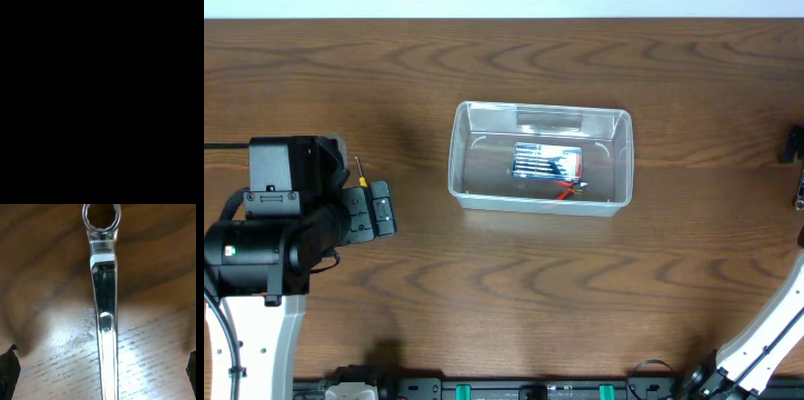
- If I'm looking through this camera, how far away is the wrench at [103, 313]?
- 0.088 meters.
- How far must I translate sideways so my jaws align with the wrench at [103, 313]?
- Right: 0.001 meters.
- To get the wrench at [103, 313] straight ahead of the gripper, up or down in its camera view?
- Up.
